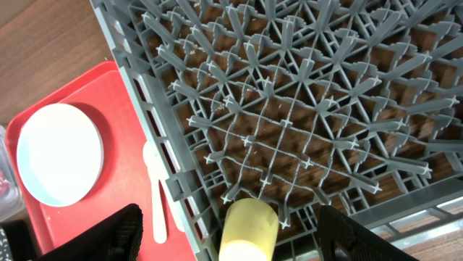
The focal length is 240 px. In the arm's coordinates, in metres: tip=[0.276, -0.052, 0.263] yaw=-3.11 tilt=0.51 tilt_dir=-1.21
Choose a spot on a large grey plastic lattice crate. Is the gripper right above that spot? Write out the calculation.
Large grey plastic lattice crate: pixel (294, 93)
Going straight down, the gripper lands at: (261, 162)
Offset right in the image ≈ 0.050 m
Offset up in the image ≈ 0.103 m
Image right, in the arm's axes = (cos(yaw), sin(yaw)) = (cos(-3.11), sin(-3.11)) = (-1.000, -0.032)
Image up, in the arm's axes = (-sin(yaw), cos(yaw)) = (0.032, -1.000)
Move = offset right × image right + offset up × image up = 0.050 × (-1.000, -0.032) + 0.103 × (0.032, -1.000) = (-0.047, -0.105) m
Goal = tip + move = (0.276, -0.052) + (-0.047, -0.105) = (0.229, -0.157) m
Length of the move = √((-0.047)² + (-0.105)²) = 0.115 m
Lined up (within 0.02 m)? 0.115 ≥ 0.02, so no
